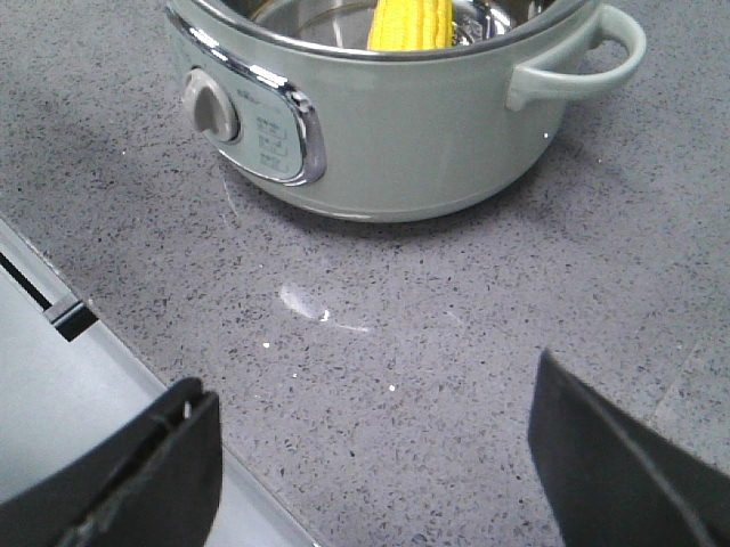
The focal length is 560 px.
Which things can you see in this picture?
A pale green electric pot with a yellow piece of corn inside, a speckled countertop, a silvery surface at the lower left, and two dark gripper fingers.

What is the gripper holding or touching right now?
Nothing.

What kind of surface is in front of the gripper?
It is a grey speckled countertop.

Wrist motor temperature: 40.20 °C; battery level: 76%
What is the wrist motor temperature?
40.20 °C

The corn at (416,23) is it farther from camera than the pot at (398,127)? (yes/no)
Yes.

